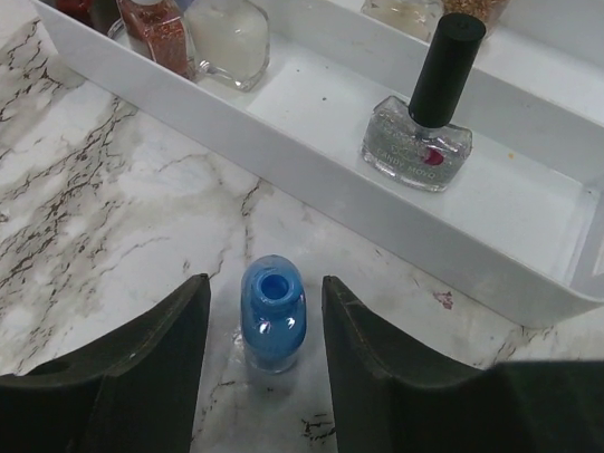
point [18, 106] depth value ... 7.8 in
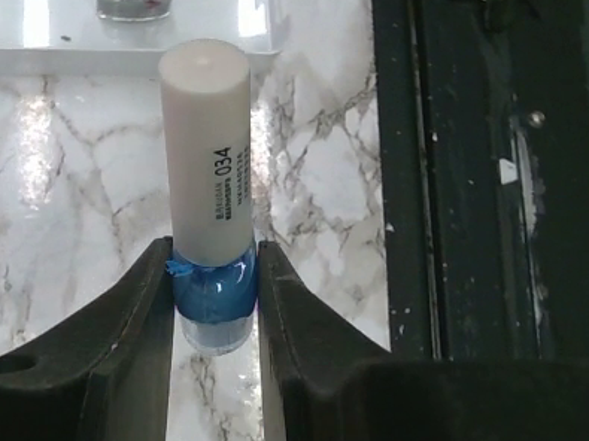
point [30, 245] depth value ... 11.7 in
